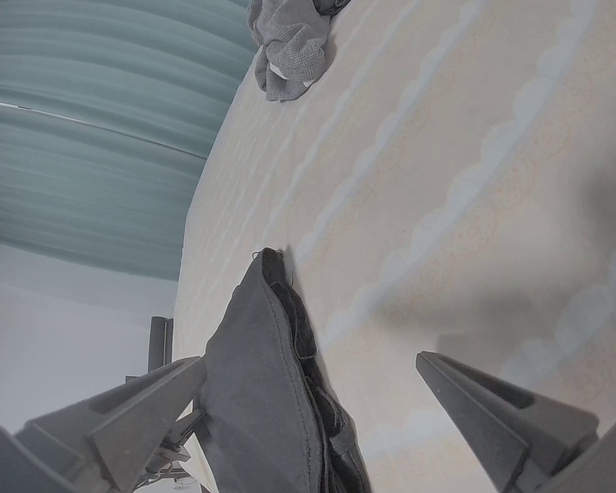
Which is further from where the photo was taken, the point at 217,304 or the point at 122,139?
the point at 122,139

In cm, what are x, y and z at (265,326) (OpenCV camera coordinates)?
(-3.7, 7.0, 19.1)

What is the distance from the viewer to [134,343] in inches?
78.24

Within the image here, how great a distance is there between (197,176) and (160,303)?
1.502 metres

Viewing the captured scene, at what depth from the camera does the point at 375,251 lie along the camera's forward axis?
0.451 ft

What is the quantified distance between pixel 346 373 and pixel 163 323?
2644mm

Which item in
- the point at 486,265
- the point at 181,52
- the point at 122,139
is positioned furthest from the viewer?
the point at 122,139

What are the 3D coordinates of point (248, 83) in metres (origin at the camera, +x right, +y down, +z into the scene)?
(-0.220, -0.609, 0.732)

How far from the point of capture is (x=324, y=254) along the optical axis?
0.177 metres

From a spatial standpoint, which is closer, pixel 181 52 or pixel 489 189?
pixel 489 189

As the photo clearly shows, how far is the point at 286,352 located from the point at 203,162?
1697 millimetres

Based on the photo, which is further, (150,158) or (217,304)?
(150,158)

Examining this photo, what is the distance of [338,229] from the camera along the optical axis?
0.554 feet

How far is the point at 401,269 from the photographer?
4.75 inches

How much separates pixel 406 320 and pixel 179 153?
1.760 meters

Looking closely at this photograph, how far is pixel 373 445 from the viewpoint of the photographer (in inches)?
4.07

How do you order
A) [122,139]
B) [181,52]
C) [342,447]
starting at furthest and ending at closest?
[122,139], [181,52], [342,447]

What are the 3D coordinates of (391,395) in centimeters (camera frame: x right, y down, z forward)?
(4.5, 8.0, 10.6)

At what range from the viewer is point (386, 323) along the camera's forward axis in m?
0.121

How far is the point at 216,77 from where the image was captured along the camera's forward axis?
1.129 meters

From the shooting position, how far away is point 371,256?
14.0 centimetres

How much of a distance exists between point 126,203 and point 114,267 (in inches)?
36.31

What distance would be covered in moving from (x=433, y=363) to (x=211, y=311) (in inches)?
16.73
